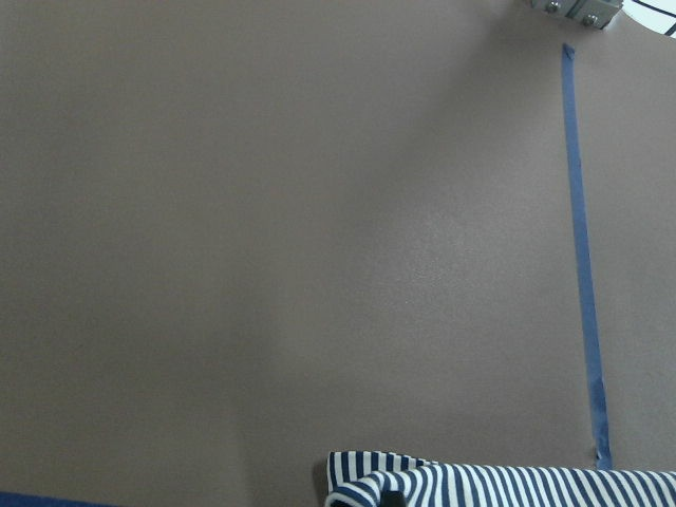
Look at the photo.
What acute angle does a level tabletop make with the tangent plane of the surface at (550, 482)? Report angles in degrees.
33 degrees
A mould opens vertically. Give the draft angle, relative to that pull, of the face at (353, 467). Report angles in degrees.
83 degrees
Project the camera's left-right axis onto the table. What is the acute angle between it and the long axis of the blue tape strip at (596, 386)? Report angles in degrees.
83 degrees
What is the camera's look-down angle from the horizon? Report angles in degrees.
64 degrees
